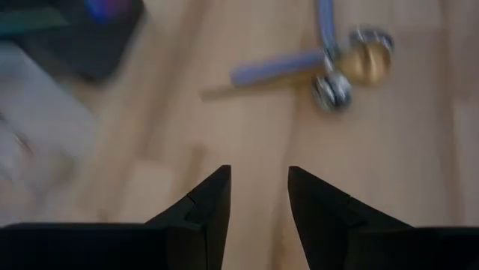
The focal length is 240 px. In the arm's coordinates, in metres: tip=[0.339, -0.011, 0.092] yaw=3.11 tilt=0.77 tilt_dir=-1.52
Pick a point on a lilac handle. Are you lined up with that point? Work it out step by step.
Lilac handle: pixel (253, 74)
Going straight down, the gripper lands at: (263, 209)
Error right in the picture ≈ -0.005 m
Error up in the picture ≈ 0.127 m
Picture right, in the arm's axes = (cos(yaw), sin(yaw)) = (cos(3.11), sin(3.11)) = (-1.000, 0.032)
Picture up, in the arm's axes = (-sin(yaw), cos(yaw)) = (-0.032, -1.000)
Move = error right · picture right + error up · picture up = -0.005 · (-1.000, 0.032) + 0.127 · (-0.032, -1.000) = (0.001, -0.127) m
Goal = tip + move = (0.339, -0.011) + (0.001, -0.127) = (0.340, -0.138) m
Length of the move = √(0.001² + (-0.127)²) = 0.127 m
Lined up (within 0.02 m)? 0.127 ≥ 0.02, so no
